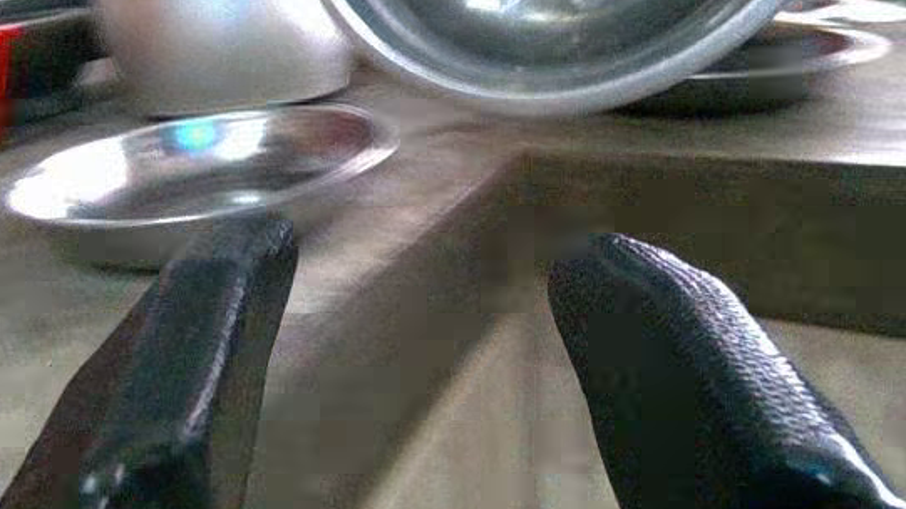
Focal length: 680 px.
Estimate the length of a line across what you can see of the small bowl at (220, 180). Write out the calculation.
Physical size ≈ 13.4 cm
Opposite edges: (36, 224), (396, 140)
Size in pixels = √((396 − 36)² + (224 − 140)²) = 370 px
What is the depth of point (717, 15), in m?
0.187
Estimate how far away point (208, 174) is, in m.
0.333
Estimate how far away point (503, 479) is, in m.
0.394
